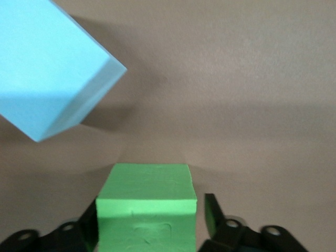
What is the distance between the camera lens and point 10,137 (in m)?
0.17

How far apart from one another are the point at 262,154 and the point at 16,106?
0.18m

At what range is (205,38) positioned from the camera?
15.9 centimetres

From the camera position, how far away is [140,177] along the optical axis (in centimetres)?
14.7

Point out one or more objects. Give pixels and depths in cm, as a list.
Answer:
- green block (147, 209): 11.8 cm

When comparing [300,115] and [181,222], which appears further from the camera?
[300,115]

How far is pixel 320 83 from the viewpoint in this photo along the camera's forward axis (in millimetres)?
171

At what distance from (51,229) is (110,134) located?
104mm

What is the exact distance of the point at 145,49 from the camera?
15.9cm

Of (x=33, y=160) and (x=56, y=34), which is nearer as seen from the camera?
(x=56, y=34)

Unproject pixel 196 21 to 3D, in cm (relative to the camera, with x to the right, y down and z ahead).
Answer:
(2.1, -8.2, 15.7)

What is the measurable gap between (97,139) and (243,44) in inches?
5.58

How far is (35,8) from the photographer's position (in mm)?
94

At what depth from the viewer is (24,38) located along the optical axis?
96mm

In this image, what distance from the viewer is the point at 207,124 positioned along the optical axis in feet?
0.56

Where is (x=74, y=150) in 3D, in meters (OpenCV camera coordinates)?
(-0.080, 0.020, 0.170)

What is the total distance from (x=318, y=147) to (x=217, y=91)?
0.11 metres

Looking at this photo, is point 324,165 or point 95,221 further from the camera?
point 324,165
